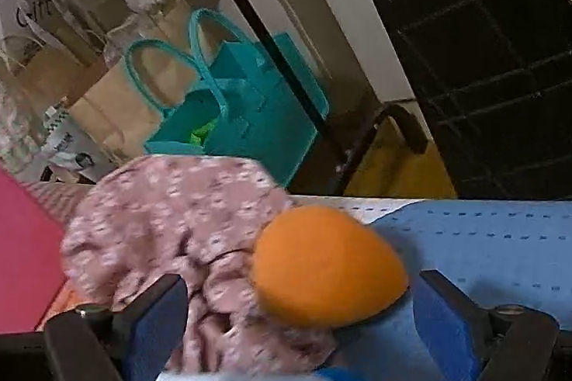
**In a left-to-right scan of the image, is the black suitcase @ [525, 21] met after or before the midpoint? Answer in JSON.**
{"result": "after"}

**Should a person facing the camera turn right to look at the black suitcase @ [525, 21]? Answer in JSON.**
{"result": "no"}

